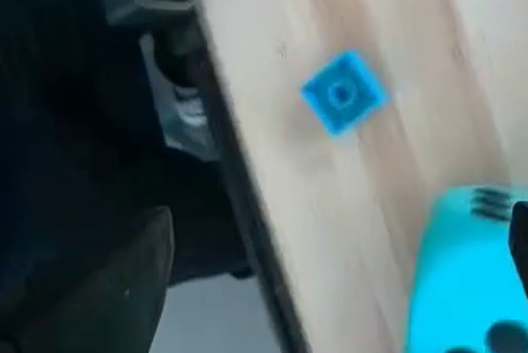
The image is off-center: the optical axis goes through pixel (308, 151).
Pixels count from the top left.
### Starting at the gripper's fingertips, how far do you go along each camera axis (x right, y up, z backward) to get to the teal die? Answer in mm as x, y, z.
(61, -35, -79)

